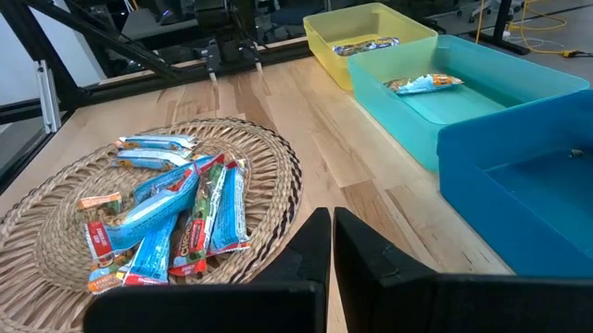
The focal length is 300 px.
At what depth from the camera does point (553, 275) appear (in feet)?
0.64

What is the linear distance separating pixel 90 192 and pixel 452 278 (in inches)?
18.11

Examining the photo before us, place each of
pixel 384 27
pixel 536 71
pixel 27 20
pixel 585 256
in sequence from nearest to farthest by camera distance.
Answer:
pixel 585 256 < pixel 536 71 < pixel 27 20 < pixel 384 27

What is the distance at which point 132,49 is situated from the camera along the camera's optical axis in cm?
59.3

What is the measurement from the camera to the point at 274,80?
0.65 m

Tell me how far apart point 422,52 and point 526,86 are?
0.17m

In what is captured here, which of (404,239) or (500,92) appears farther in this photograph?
(500,92)

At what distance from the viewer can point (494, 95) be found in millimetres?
442

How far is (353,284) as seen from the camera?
0.246ft

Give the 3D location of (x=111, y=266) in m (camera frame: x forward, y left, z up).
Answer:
(0.276, 0.166, -0.093)

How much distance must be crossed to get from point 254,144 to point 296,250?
1.225ft

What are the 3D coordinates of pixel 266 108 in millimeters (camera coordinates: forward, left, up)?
(546, 47, 102)

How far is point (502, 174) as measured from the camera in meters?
0.33

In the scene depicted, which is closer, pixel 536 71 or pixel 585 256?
pixel 585 256

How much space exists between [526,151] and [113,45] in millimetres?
691

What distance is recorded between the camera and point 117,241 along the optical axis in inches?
11.13

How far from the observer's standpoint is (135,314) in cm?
3.7

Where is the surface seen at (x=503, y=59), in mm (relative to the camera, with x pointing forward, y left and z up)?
(410, -289, 145)

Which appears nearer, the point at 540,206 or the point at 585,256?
the point at 585,256

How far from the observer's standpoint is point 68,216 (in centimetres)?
37.1

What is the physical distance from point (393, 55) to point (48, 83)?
24.25 inches

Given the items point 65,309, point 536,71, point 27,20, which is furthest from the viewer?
point 27,20

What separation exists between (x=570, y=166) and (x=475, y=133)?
0.13m
